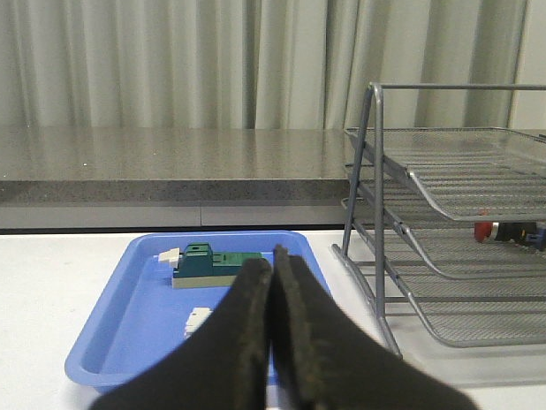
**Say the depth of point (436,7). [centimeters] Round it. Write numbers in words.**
one hundred forty-five centimetres

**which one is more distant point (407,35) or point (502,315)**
point (407,35)

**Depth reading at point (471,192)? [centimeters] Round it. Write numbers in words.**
forty-seven centimetres

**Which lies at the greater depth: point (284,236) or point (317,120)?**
point (317,120)

